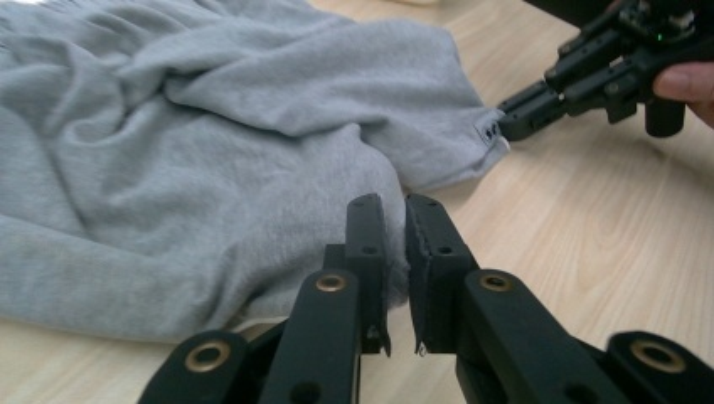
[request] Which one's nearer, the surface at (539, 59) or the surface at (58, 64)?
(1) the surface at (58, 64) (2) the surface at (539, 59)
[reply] 1
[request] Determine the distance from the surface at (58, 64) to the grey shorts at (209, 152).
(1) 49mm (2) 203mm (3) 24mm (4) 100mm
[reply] 4
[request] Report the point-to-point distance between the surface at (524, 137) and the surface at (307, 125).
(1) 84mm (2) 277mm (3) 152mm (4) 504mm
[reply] 3
